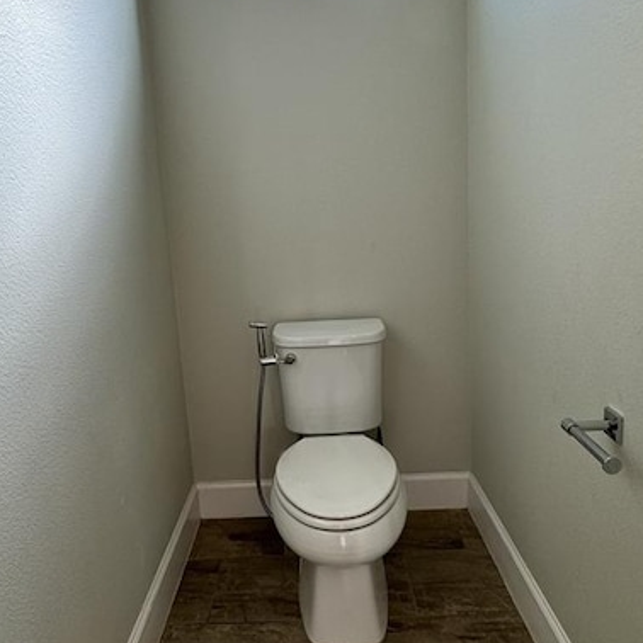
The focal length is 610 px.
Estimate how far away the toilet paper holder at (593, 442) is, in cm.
111.1
